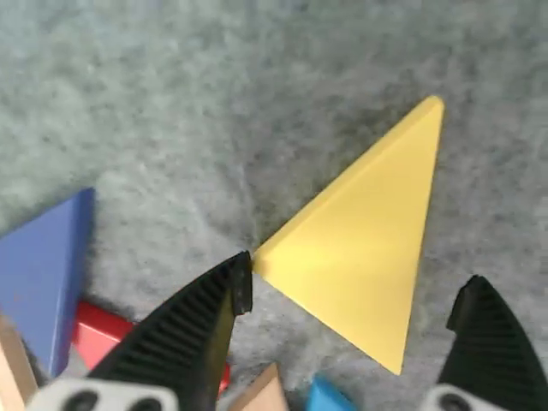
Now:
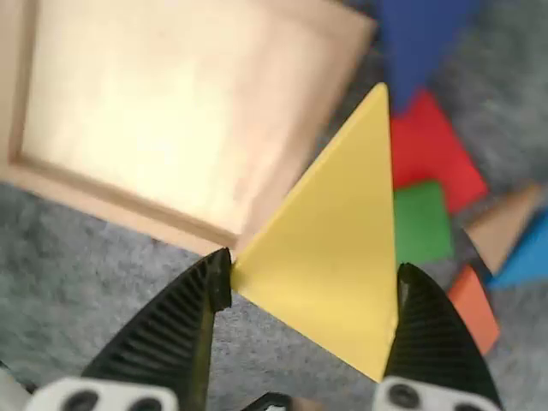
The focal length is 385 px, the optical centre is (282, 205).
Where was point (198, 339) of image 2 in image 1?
on the gripper
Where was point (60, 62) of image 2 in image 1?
out of view
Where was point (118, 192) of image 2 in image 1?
out of view
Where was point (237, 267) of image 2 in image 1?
moved
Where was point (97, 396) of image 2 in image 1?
on the gripper
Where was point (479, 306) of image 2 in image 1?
out of view
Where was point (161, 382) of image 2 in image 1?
on the gripper
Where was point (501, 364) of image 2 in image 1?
out of view
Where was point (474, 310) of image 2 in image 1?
out of view
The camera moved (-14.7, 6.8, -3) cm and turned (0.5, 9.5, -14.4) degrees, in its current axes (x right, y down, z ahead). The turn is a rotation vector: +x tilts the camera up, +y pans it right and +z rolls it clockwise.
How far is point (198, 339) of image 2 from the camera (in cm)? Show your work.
Same point in image 1: it moves with the camera, so can't triangulate
Estimated depth ≈ 8.8 cm
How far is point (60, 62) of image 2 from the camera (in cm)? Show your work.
Same point in image 1: out of view, so can't triangulate
Estimated depth ≈ 15.2 cm
